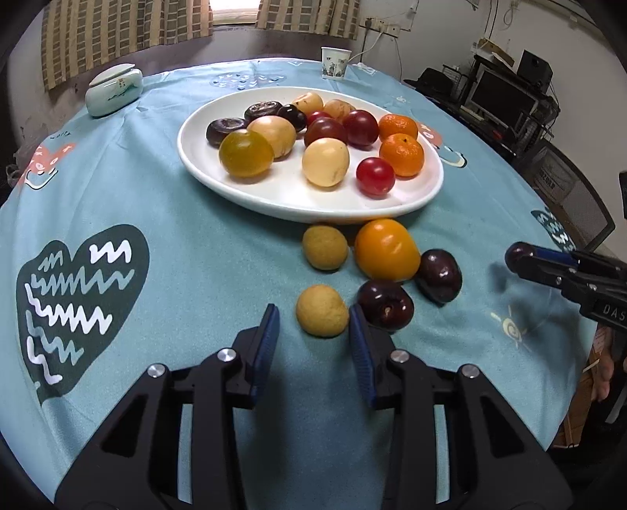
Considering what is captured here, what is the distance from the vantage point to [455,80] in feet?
3.29

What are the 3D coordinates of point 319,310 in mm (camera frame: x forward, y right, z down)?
(110, 3, 29)

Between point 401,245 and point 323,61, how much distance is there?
0.54 m

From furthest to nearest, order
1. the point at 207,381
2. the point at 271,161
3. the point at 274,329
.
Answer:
the point at 271,161
the point at 274,329
the point at 207,381

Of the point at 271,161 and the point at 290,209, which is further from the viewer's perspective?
the point at 271,161

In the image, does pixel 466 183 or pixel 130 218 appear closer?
pixel 130 218

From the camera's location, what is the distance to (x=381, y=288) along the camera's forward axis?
0.393 ft

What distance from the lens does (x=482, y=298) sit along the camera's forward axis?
150 millimetres

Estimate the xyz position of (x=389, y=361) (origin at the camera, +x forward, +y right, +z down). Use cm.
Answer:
(7.5, 2.7, 3.9)

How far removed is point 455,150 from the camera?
0.31 meters

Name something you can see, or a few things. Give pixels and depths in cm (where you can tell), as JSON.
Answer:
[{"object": "white plate", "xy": [282, 200]}, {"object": "paper cup", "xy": [334, 68], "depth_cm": 44.3}, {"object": "brownish-yellow fruit", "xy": [325, 246], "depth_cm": 13.4}, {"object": "pale yellow fruit", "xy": [321, 310], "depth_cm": 11.0}, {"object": "orange-yellow fruit", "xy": [387, 250], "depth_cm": 12.8}, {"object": "red plum", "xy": [375, 175], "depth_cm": 17.3}]

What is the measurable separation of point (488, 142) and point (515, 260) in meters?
1.02

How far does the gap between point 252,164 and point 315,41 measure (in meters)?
1.16

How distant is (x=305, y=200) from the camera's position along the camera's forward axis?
0.18 m

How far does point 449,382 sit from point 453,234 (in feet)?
0.52

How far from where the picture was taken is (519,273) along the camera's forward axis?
0.13m

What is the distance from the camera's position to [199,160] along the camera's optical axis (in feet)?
0.57

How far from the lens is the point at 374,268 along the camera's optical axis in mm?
133
